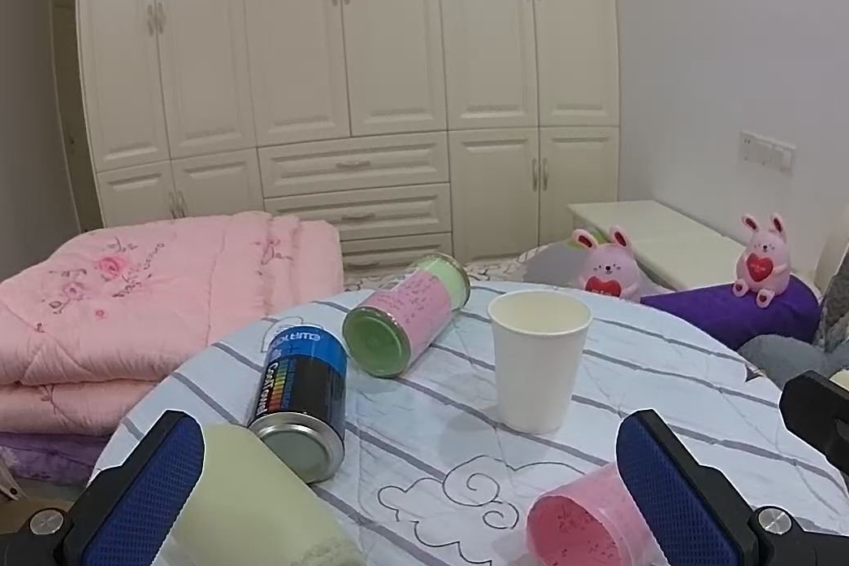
[request] To drag a selection box from the center of the white paper cup at (x=532, y=360) to the center of the pink cup at (x=586, y=533) in top-origin pixel coordinates, would the y displacement be positive or negative? Format: JSON
[reply] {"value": "positive"}
[request] Which way should the pink cup at (x=586, y=533) slide to get farther from the centre of the photo, left or right? Format: JSON
[reply] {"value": "right"}
